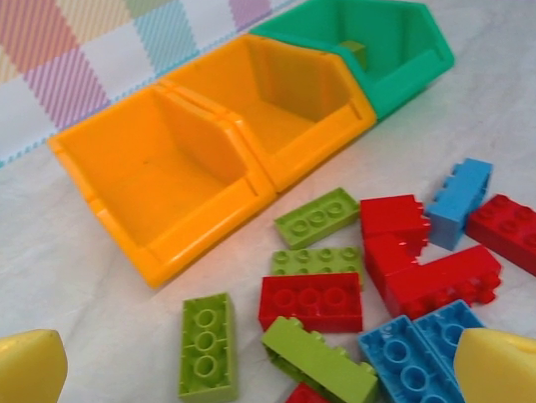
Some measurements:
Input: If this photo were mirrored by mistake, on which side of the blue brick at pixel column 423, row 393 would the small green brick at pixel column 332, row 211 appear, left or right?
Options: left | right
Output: right
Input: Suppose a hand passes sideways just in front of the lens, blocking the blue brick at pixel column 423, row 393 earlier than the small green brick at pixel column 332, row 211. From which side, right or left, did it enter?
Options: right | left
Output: right
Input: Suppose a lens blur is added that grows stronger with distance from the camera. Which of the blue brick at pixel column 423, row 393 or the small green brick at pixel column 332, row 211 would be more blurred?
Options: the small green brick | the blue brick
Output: the small green brick
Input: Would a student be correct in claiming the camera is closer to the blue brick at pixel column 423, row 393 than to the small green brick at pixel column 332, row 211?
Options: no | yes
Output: yes
